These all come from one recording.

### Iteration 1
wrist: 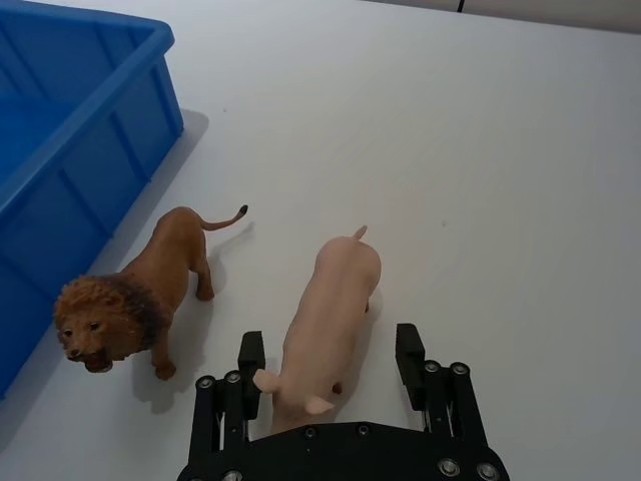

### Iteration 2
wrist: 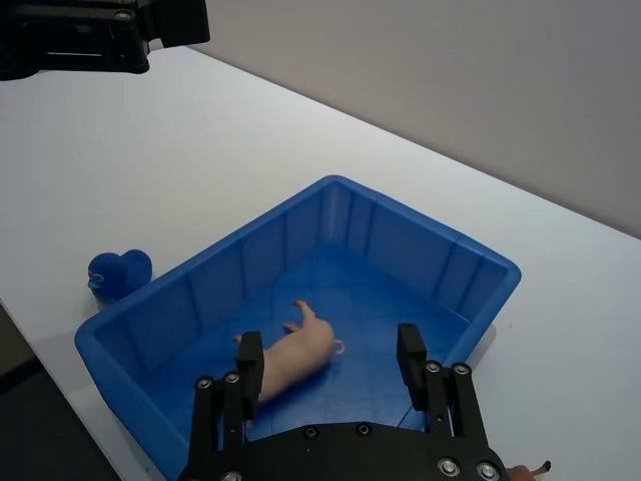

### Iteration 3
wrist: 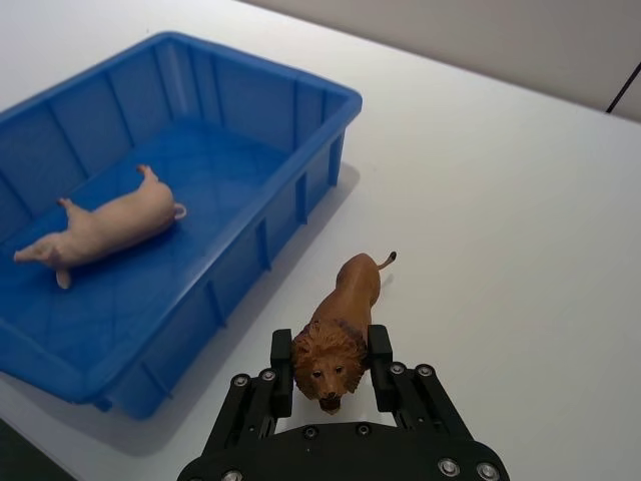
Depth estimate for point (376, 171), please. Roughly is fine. 33 centimetres
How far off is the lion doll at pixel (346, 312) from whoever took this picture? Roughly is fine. 17 centimetres
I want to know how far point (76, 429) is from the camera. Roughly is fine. 19 centimetres
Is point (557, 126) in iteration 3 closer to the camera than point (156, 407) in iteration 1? No
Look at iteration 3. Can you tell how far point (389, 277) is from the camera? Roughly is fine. 26 centimetres
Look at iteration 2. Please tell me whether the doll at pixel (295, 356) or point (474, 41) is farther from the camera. Point (474, 41)
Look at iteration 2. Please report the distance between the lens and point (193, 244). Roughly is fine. 39 centimetres
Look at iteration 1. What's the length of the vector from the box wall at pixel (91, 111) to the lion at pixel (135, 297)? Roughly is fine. 11 centimetres
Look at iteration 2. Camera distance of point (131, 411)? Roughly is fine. 19 centimetres
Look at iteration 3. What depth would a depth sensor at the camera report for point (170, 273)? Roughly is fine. 25 centimetres
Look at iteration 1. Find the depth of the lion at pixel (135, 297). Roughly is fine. 14 centimetres
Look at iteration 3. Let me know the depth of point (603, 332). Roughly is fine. 24 centimetres
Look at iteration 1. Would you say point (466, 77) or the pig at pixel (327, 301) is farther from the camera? Point (466, 77)
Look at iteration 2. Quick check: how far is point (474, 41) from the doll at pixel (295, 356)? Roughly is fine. 42 centimetres
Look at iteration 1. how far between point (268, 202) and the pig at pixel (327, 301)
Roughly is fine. 11 centimetres
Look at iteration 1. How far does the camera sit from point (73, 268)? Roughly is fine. 20 centimetres
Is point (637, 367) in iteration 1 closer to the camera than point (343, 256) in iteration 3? Yes
